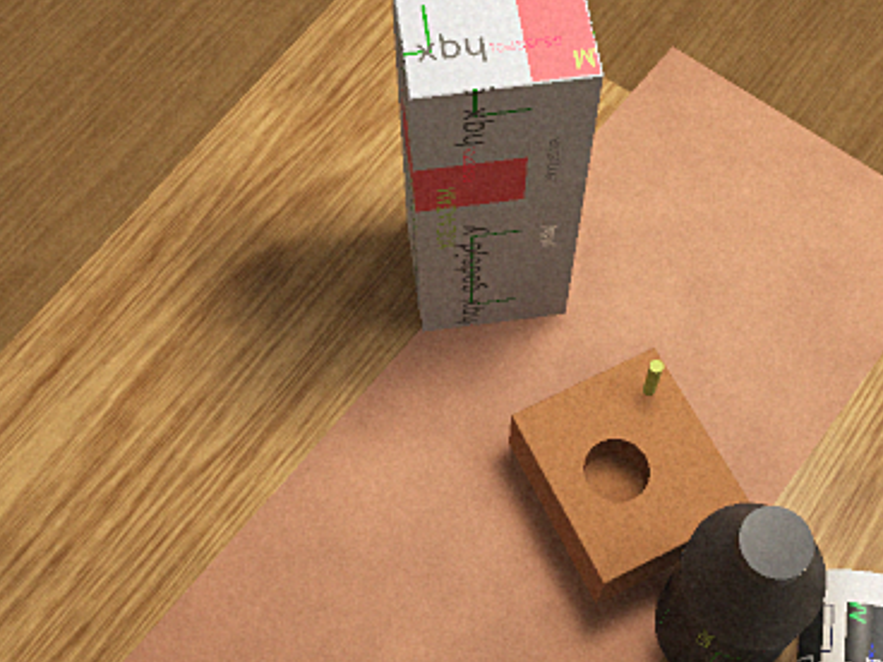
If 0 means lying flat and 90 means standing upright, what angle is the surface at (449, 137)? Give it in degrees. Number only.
90
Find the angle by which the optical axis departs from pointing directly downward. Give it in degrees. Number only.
24
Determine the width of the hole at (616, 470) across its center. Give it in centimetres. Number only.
3.3
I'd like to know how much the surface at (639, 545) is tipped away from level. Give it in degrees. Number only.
1
